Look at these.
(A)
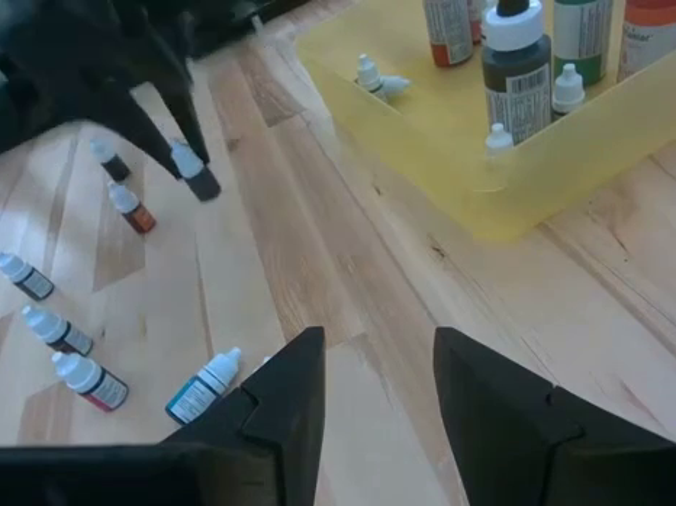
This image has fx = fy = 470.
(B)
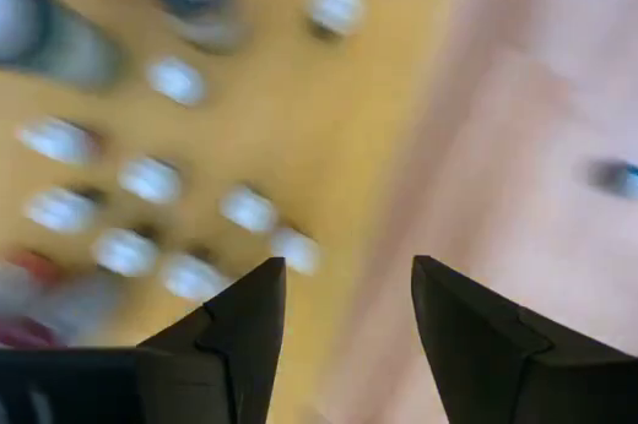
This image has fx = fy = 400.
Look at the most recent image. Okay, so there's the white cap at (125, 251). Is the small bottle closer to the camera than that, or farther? closer
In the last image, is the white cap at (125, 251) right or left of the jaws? left
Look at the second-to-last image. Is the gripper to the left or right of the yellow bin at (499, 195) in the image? left
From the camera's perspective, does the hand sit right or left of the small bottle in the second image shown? right
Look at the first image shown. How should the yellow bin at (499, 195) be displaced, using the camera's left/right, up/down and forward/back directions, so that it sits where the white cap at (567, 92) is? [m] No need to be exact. right by 0.05 / up by 0.06 / forward by 0.03
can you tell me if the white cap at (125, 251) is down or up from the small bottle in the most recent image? down
